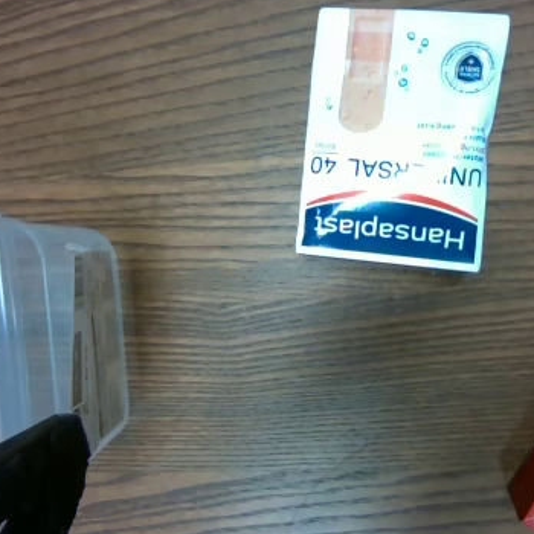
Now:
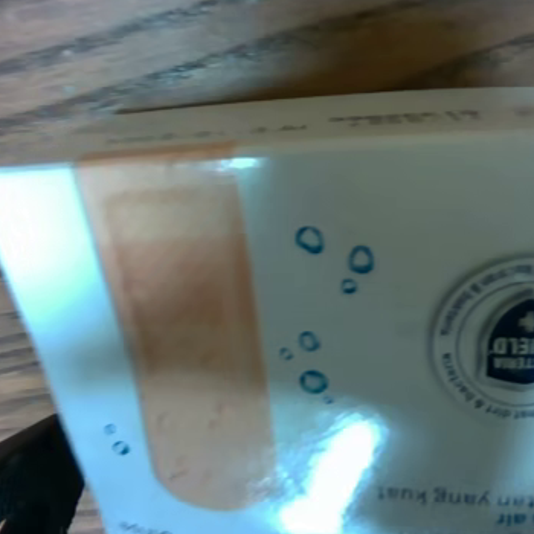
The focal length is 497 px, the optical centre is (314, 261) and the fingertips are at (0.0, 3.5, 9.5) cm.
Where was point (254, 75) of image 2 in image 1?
[402, 0]
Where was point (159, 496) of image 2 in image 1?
[337, 127]
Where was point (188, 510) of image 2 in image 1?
[347, 133]
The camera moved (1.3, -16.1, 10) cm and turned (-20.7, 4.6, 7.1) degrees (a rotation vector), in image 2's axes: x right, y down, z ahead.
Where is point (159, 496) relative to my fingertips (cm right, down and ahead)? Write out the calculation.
Match in image 1: (337, 127)
Lens distortion: small
With the camera's turn undone = (337, 127) rotated by (20.7, -4.6, -7.1) degrees = (265, -97)
Shift in y = -97 − 496 = -593 px
Pixels from centre = -97 − 261 = -358 px
Depth = (focal length × move down − pixels from centre × move ahead) / shift = (497 × (-16.1) − (-358) × 10) / (-593) = (-8001.7 − (-3580)) / (-593) = -4421.7 / (-593) = 7.5 cm
Right of the camera = (x − centre x) × depth / focal length = (159 − 314) × 7.5 / 497 = -2.3 cm
Down from the camera = (y − centre y) × depth / focal length = (496 − 261) × 7.5 / 497 = 3.5 cm
Offset = (right, down, depth) − fingertips = (-2.3, 3.5, 7.5) − (0.0, 3.5, 9.5) = (-2.3, 0.0, -2.0) cm
Between the fingers? maybe
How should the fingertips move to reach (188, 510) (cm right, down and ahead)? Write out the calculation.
Match in image 1: (347, 133)
Lens distortion: small
With the camera's turn undone = (347, 133) rotated by (20.7, -4.6, -7.1) degrees = (277, -89)
Shift in y = -89 − 510 = -599 px
Pixels from centre = -89 − 261 = -350 px
Depth = (focal length × move down − pixels from centre × move ahead) / shift = (497 × (-16.1) − (-350) × 10) / (-599) = (-8001.7 − (-3500)) / (-599) = -4501.7 / (-599) = 7.5 cm
Right of the camera = (x − centre x) × depth / focal length = (188 − 314) × 7.5 / 497 = -1.9 cm
Down from the camera = (y − centre y) × depth / focal length = (510 − 261) × 7.5 / 497 = 3.8 cm
Offset = (right, down, depth) − fingertips = (-1.9, 3.8, 7.5) − (0.0, 3.5, 9.5) = (-1.9, 0.3, -2.0) cm
Between the fingers? yes
